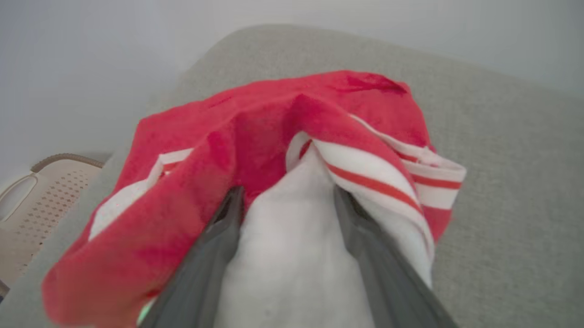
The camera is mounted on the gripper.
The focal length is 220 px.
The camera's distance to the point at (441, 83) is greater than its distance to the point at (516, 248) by 6.9 cm.
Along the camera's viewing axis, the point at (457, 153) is 15.9 cm out.
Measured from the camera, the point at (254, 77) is 22.2 cm away.
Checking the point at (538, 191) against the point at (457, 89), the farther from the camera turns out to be the point at (457, 89).
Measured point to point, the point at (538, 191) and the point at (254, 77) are 24.0 cm apart.
